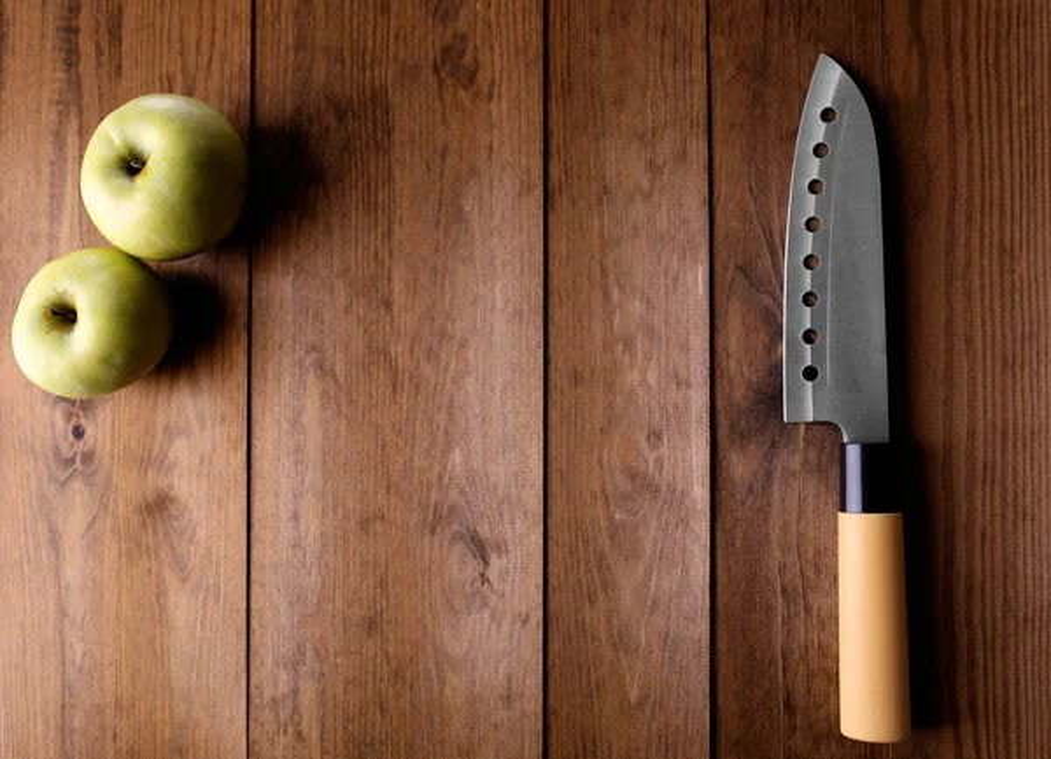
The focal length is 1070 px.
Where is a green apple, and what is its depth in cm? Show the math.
Position in the image: (165, 177)
Edges: (88, 214), (239, 139)
Size in pixels = √((239 − 88)² + (214 − 139)²) = 169 px
Actual size ≈ 7.0 cm
Depth = focal length × actual size ÷ size in pixels = 1070 × 7.0 ÷ 169 = 44.3 cm
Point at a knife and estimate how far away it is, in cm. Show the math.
Position in the image: (852, 388)
Edges: (820, 56), (878, 740)
Size in pixels = √((878 − 820)² + (740 − 56)²) = 686 px
Actual size ≈ 28.3 cm
Depth = focal length × actual size ÷ size in pixels = 1070 × 28.3 ÷ 686 = 44.1 cm
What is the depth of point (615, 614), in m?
0.463
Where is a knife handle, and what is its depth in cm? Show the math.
Position in the image: (871, 602)
Edges: (867, 444), (874, 742)
Size in pixels = √((874 − 867)² + (742 − 444)²) = 298 px
Actual size ≈ 12.0 cm
Depth = focal length × actual size ÷ size in pixels = 1070 × 12.0 ÷ 298 = 43.1 cm
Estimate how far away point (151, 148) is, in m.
0.440
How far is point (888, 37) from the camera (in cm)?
45.9
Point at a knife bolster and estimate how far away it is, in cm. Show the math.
Position in the image: (869, 479)
Edges: (866, 444), (871, 512)
Size in pixels = √((871 − 866)² + (512 − 444)²) = 68 px
Actual size ≈ 2.8 cm
Depth = focal length × actual size ÷ size in pixels = 1070 × 2.8 ÷ 68 = 44.1 cm
